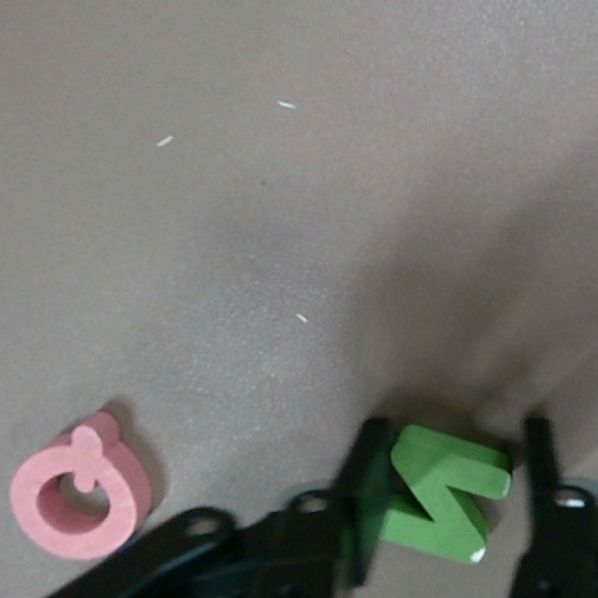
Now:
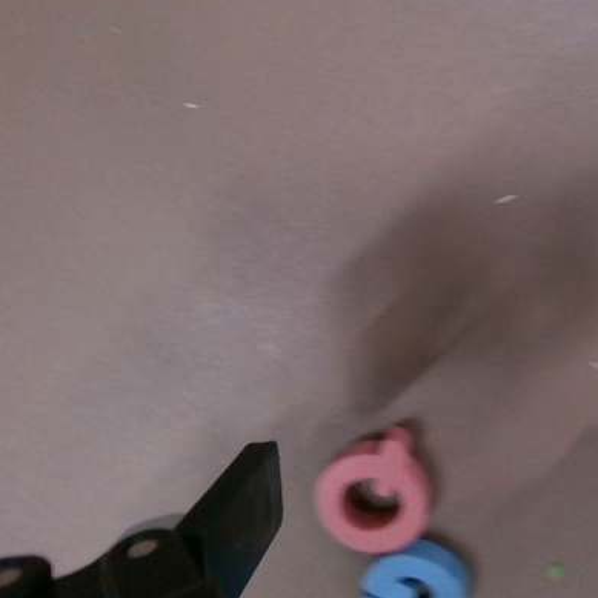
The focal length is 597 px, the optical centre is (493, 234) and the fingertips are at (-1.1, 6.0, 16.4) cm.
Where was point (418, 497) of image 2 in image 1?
[127, 490]
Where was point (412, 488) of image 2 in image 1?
[115, 479]
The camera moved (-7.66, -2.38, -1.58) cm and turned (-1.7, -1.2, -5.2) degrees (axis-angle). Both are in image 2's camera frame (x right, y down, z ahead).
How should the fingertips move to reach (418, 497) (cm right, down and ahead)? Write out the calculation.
Match in image 1: (127, 490)
Lens distortion: small
Without the rotation = (127, 490) rotated by (1.7, 1.2, 5.2) degrees = (128, 434)
Shift in x = 128 - 418 = -290 px
Pixels from centre = 128 - 493 = -365 px
Depth = (focal length · move right - pixels from centre · move ahead) / shift = (597 · (-7.66) - (-365) · (-1.58)) / (-290) = (-4573.02 - 576.7) / (-290) = -5149.72 / (-290) = 17.8 cm
Right of the camera = (x - centre x) · depth / focal length = (418 - 493) · 17.8 / 597 = -2.2 cm
Down from the camera = (y - centre y) · depth / focal length = (497 - 234) · 17.8 / 597 = 7.8 cm
From the fingertips = (right, down, depth) - fingertips = (-2.2, 7.8, 17.8) - (-1.1, 6.0, 16.4) = (-1.1, 1.8, 1.4) cm
Between the fingers? no
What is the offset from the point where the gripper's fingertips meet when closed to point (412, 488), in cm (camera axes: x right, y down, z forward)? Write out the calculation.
Match in image 1: (115, 479)
Lens distortion: small
Without the rotation = (115, 479) rotated by (1.7, 1.2, 5.2) degrees = (117, 422)
Shift in x = 117 - 412 = -295 px
Pixels from centre = 117 - 493 = -376 px
Depth = (focal length · move right - pixels from centre · move ahead) / shift = (597 · (-7.66) - (-376) · (-1.58)) / (-295) = (-4573.02 - 594.08) / (-295) = -5167.1 / (-295) = 17.5 cm
Right of the camera = (x - centre x) · depth / focal length = (412 - 493) · 17.5 / 597 = -2.4 cm
Down from the camera = (y - centre y) · depth / focal length = (488 - 234) · 17.5 / 597 = 7.4 cm
From the fingertips = (right, down, depth) - fingertips = (-2.4, 7.4, 17.5) - (-1.1, 6.0, 16.4) = (-1.3, 1.4, 1.1) cm
Between the fingers? maybe
